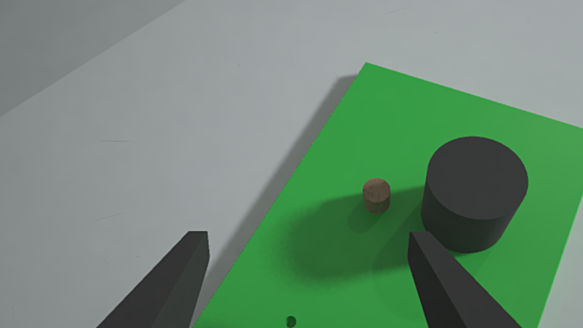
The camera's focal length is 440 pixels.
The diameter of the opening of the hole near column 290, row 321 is 0.2 inches.
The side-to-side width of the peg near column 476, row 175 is 1.4 inches.
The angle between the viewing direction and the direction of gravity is 33°.
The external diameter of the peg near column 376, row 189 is 0.5 inches.
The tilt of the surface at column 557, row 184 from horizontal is 0°.
